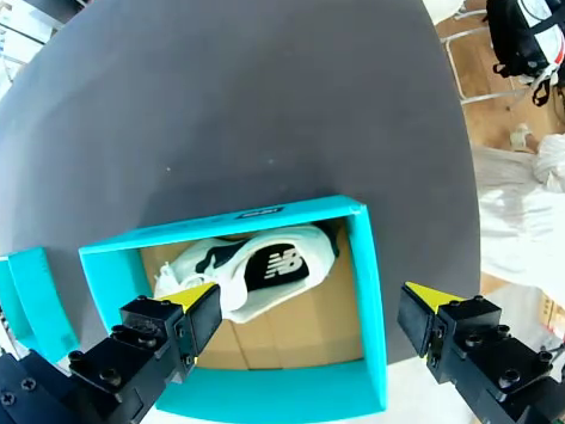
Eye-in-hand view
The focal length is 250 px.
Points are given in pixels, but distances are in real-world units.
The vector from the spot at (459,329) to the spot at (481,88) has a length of 152.3 cm.
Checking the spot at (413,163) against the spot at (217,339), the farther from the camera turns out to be the spot at (217,339).
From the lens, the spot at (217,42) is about 34.7 cm away.
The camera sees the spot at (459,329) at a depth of 6.0 cm.
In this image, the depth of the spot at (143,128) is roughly 37.9 cm.
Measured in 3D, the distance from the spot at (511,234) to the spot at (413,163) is 40.8 cm.
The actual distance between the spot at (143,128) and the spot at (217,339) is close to 39.0 cm.
